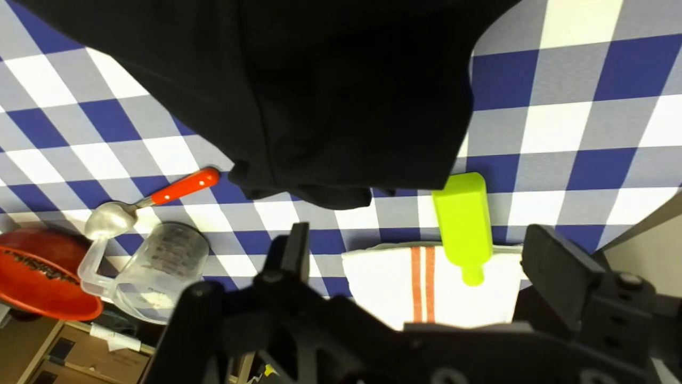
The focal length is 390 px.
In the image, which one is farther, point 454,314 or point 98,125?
point 454,314

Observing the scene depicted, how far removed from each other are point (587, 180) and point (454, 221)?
0.111 m

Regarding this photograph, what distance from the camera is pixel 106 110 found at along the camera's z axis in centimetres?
33.4

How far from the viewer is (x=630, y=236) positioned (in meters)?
1.207

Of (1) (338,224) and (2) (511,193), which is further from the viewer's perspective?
(1) (338,224)

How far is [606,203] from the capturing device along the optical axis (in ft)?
1.103

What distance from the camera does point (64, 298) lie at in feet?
1.724

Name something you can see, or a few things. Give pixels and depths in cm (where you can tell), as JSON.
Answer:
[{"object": "clear measuring cup", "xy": [160, 266]}, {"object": "spoon", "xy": [160, 198], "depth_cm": 39.4}]

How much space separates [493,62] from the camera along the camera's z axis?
26.1cm

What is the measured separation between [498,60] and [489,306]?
277 millimetres

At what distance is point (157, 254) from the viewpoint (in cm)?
39.6

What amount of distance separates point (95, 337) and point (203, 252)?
4.160 ft

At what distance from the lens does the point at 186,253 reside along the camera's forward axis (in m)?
0.412

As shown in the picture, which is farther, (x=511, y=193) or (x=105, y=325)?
(x=105, y=325)

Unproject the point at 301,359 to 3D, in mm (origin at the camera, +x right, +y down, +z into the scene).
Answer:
(-10, 43, 100)

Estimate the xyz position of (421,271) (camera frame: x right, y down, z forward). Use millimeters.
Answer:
(84, 82, 407)

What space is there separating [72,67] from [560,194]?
0.413 m

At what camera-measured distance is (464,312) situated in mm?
440
